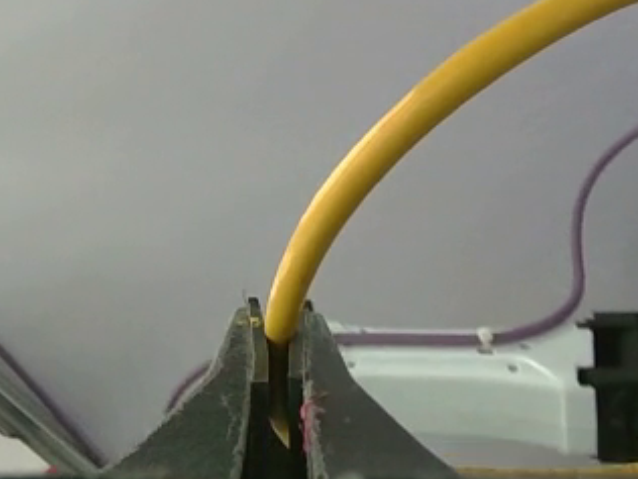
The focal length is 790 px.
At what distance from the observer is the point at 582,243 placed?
864 millimetres

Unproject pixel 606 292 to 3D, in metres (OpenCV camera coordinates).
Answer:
(0.316, 0.057, 0.876)

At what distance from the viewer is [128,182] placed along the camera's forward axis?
836 mm

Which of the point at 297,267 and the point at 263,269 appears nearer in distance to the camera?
the point at 297,267

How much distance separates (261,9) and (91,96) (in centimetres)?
19.9

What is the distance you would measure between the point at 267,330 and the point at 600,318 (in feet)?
1.253

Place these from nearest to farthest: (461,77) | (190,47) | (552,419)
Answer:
(461,77) → (552,419) → (190,47)

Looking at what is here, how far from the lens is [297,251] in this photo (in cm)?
12.2

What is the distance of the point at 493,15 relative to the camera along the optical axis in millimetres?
814

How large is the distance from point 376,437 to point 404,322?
798 mm

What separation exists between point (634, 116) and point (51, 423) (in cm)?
71.6

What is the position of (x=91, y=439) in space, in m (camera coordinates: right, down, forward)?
(-0.258, 0.227, 0.893)

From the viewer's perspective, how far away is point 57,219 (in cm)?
84.2

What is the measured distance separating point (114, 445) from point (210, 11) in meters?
0.493

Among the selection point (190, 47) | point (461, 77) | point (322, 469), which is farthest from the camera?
point (190, 47)

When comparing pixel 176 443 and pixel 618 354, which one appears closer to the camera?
pixel 176 443

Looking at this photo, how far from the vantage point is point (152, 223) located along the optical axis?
846 millimetres

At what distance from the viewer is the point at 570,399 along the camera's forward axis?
42.9 cm

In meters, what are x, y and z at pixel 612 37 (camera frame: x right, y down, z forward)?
(0.306, -0.211, 0.822)

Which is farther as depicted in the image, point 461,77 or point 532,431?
point 532,431

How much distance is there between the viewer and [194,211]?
844 mm

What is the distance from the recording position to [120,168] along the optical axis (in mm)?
833

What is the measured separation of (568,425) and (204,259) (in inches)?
19.72
